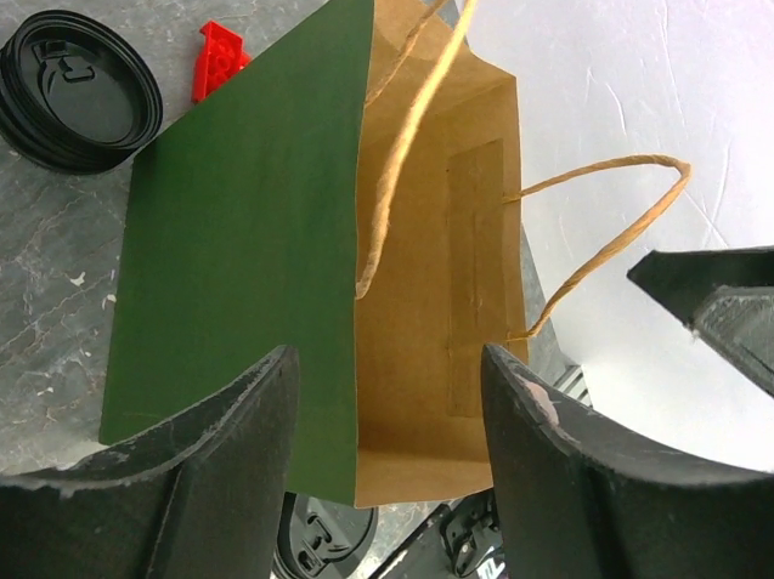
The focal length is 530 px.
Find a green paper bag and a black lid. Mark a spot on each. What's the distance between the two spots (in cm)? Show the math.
Green paper bag: pixel (255, 177), depth: about 25.4 cm
Black lid: pixel (73, 96), depth: about 33.2 cm
Gap in the image plane: about 15.4 cm
Depth gap = 33.2 - 25.4 = 7.8 cm
Distance = sqrt(gap in the image plane^2 + depth gap^2) = sqrt(15.4^2 + 7.8^2) = 17.3 cm
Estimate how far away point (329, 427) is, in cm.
18.6
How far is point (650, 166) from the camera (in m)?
0.70
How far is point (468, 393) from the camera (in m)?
0.28
